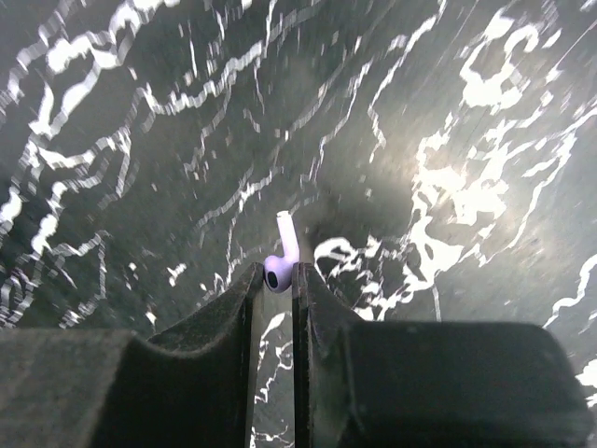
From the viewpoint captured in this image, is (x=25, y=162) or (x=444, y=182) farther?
(x=25, y=162)

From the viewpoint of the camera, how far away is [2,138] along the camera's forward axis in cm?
25.3

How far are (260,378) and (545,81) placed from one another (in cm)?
21.4

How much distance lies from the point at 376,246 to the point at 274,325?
0.073 meters

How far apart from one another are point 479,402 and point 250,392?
2.77 inches

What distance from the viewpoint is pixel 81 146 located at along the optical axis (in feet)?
0.775

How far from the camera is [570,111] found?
0.552 ft

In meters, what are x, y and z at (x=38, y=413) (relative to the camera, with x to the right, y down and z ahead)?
(-0.021, 0.015, 0.029)

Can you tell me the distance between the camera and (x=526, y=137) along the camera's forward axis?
0.173m

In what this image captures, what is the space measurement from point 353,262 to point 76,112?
0.201 m

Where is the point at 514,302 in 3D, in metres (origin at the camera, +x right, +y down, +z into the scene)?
(0.106, 0.037, 0.179)

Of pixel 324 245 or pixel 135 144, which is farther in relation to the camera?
pixel 135 144

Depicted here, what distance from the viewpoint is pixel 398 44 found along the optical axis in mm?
185

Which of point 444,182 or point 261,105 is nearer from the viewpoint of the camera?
point 444,182

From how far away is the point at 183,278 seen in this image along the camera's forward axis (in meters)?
0.224

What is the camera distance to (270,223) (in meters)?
0.207

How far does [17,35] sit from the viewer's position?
0.244 meters

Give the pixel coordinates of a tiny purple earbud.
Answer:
[284, 243]
